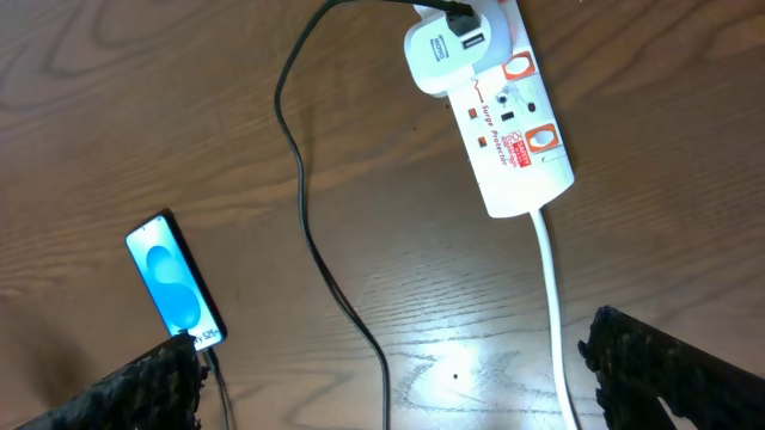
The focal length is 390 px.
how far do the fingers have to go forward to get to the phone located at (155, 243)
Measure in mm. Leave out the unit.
308
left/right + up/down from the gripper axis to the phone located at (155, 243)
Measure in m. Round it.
0.25 to the left, 0.14 down
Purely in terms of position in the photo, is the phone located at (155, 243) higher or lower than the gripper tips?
higher
